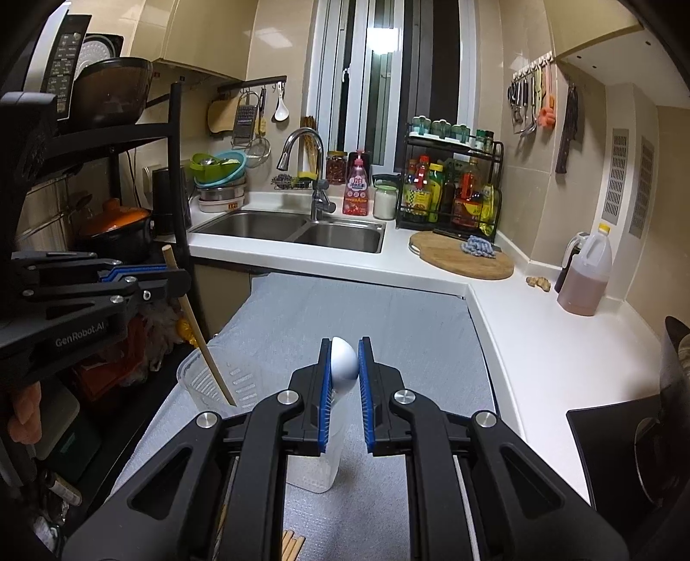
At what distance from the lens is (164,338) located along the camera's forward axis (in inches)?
29.67

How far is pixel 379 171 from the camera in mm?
1154

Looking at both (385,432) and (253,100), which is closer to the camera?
(385,432)

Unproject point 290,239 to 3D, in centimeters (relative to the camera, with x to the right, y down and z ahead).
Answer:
(-18.2, -14.5, 86.6)

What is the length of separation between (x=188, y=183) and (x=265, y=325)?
0.865 meters

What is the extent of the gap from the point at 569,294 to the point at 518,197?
15.56 inches

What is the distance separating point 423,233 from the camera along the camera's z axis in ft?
2.924

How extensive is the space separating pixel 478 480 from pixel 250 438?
6.4 cm

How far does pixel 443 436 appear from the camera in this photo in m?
0.060

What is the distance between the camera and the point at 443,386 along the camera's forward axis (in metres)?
0.381

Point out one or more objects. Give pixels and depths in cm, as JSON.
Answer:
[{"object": "smooth white spoon", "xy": [344, 358], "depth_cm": 11.2}]

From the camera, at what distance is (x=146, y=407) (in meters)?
0.564

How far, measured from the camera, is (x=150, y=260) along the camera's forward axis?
59.7 cm

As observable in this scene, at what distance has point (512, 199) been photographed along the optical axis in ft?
2.553

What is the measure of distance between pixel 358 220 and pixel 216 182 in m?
0.627

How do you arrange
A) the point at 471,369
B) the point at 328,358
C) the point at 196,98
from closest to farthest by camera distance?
1. the point at 328,358
2. the point at 471,369
3. the point at 196,98

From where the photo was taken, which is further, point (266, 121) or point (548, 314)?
point (266, 121)

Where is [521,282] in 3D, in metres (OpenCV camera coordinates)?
(0.511, -0.002, 0.644)
